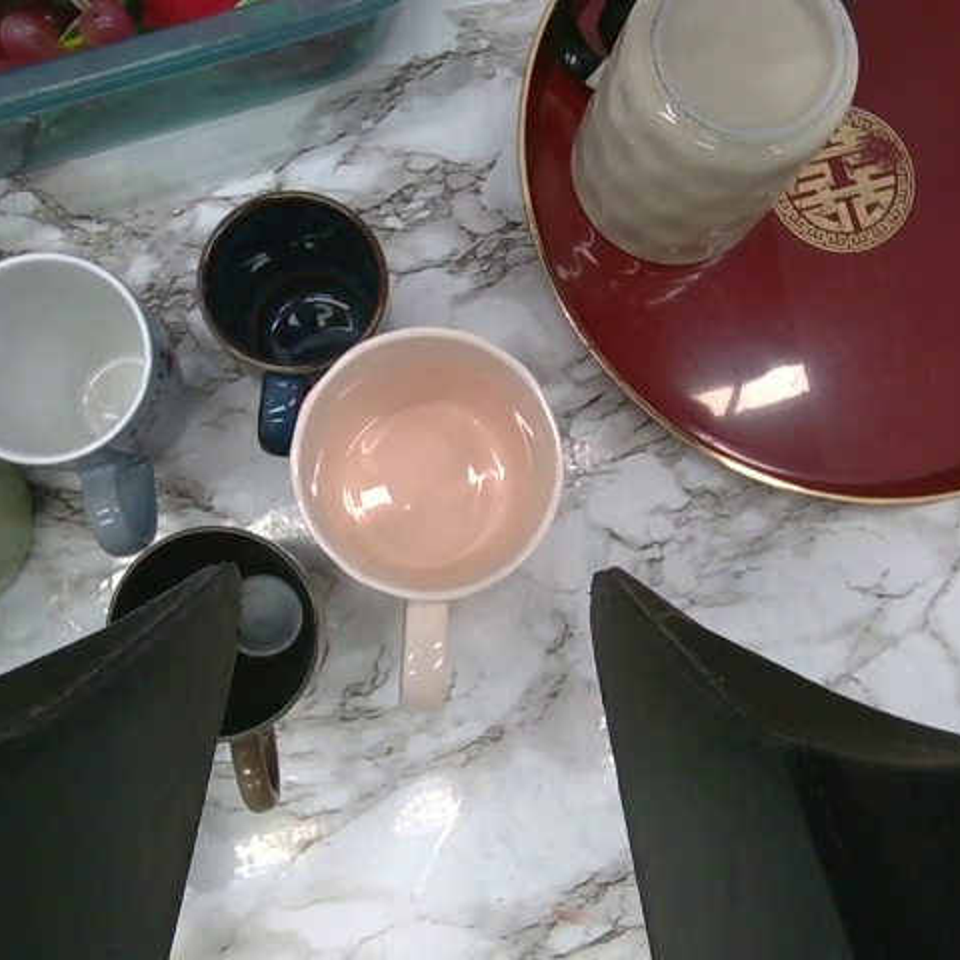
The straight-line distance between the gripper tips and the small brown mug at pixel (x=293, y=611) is 14 cm.
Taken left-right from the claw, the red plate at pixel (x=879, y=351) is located 20 cm right.
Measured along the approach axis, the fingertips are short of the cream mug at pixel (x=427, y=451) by 15 cm.
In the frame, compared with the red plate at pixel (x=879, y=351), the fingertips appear lower.
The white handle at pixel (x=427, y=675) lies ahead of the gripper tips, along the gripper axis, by 4 cm.
